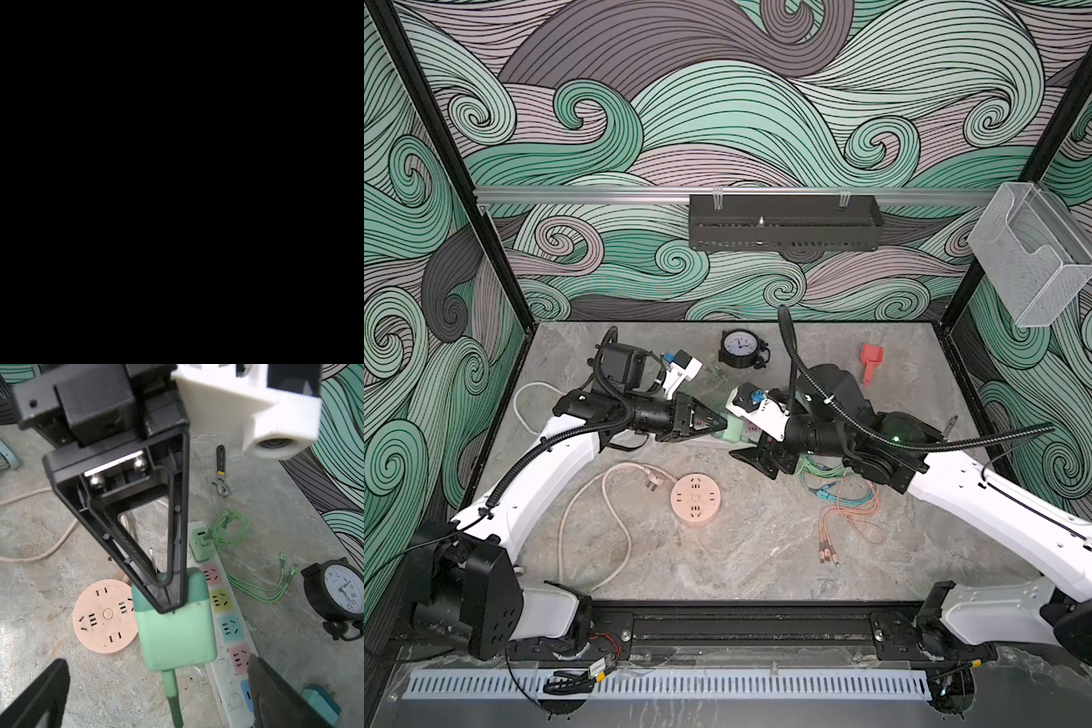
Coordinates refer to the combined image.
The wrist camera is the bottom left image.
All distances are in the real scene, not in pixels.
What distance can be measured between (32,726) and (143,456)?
9.9 cm

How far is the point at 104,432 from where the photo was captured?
0.09 metres

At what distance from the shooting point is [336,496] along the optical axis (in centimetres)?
56.6

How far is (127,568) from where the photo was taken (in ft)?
0.35

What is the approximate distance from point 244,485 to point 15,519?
0.49 meters

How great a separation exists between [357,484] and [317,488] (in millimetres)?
82

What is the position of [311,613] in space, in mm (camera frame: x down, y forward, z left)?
(115, 446, -233)

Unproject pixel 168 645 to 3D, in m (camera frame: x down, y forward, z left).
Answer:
(0.049, 0.118, 0.008)

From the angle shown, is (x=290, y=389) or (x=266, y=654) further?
(x=266, y=654)

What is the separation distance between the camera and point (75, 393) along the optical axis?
76 millimetres

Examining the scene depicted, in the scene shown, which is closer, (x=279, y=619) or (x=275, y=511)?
(x=279, y=619)

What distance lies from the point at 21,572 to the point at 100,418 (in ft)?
1.18

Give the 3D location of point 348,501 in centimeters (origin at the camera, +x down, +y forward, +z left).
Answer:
(-9.4, 55.0, -36.7)

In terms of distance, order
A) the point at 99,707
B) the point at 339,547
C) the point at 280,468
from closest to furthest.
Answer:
the point at 99,707 → the point at 339,547 → the point at 280,468

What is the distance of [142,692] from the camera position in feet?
1.03

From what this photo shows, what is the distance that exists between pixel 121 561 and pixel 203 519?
0.39 metres

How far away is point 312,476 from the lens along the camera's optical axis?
59.9cm

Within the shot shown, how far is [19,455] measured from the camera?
433 mm

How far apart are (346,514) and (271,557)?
8.86 inches

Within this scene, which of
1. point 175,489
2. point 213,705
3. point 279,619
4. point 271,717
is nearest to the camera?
point 271,717

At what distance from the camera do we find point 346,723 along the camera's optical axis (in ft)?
1.23

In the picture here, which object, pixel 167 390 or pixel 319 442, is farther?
pixel 319 442

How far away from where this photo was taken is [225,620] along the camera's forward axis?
36.4cm
